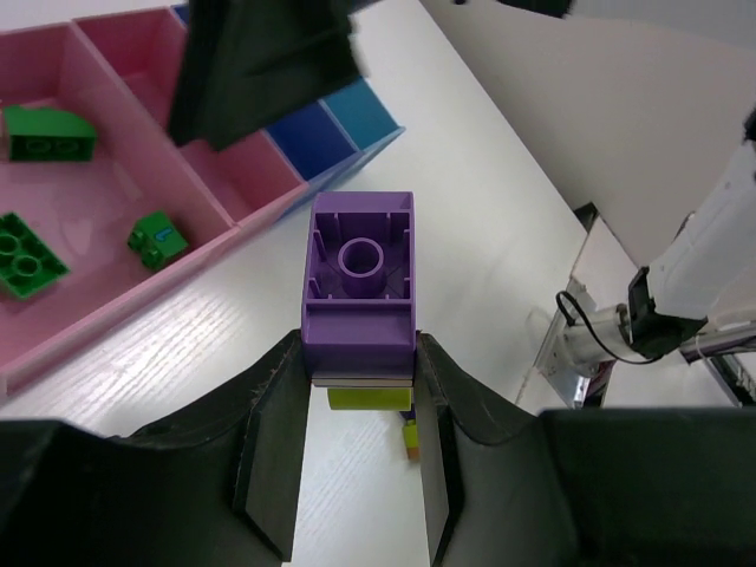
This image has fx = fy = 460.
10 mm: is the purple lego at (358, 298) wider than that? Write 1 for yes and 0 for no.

1

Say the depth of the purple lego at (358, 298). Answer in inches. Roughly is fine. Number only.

6

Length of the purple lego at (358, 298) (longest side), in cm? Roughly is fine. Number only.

6

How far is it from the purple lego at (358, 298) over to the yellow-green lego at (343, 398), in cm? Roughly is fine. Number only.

3

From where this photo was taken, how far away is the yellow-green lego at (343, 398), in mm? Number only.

152

